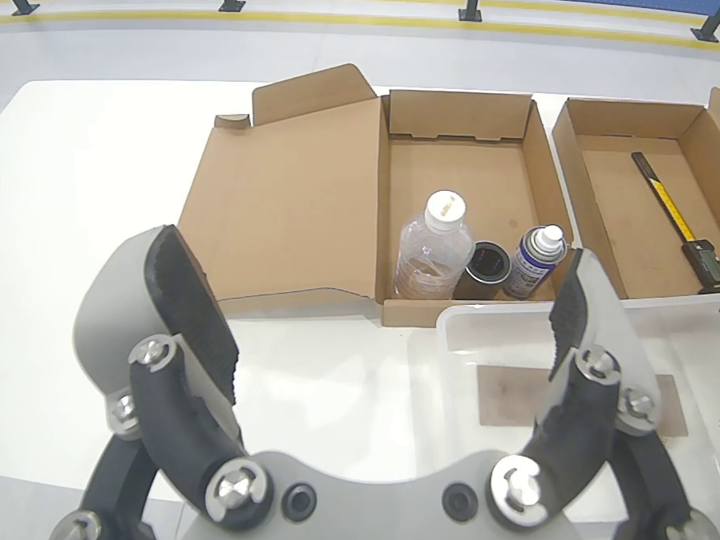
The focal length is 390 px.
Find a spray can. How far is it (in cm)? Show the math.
Position in the image: (542, 248)
Endpoints: (517, 248), (549, 273)
Span in the image = √((549 - 517)² + (273 - 248)²) = 41 px
Real span ≈ 3.9 cm
Distance = focal length · real span / span in the image = 390 · 3.9 / 41 = 37.1 cm
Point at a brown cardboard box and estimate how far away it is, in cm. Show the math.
Position in the image: (300, 204)
Endpoints: (194, 180), (566, 211)
Span in the image = √((566 - 194)² + (211 - 180)²) = 373 px
Real span ≈ 49.3 cm
Distance = focal length · real span / span in the image = 390 · 49.3 / 373 = 51.5 cm
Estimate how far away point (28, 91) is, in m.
0.657
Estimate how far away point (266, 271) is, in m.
0.434
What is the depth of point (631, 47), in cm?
213.9
